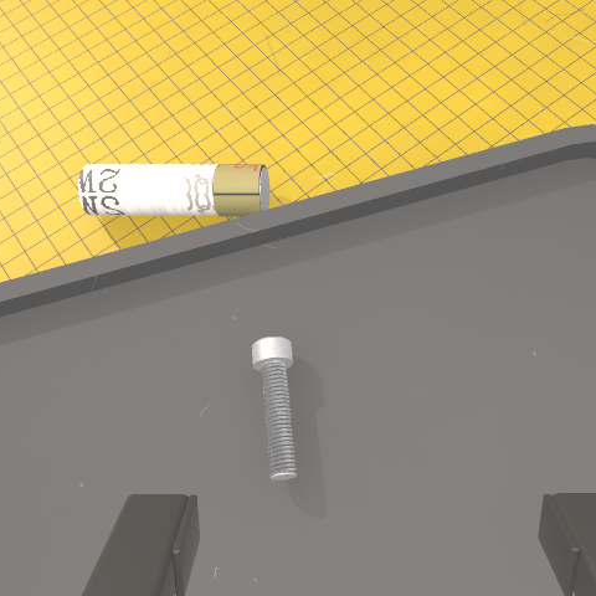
TCP approach distance the battery ... 107 millimetres.
gripper tip distance to the point at (76, 399) ... 114 millimetres.
left-right and up-down from the tool axis to the battery ... 62 millimetres to the left, 54 millimetres up.
the bolt camera range ... 191 millimetres.
the tray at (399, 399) along-axis offset from the jaw tips ... 60 millimetres.
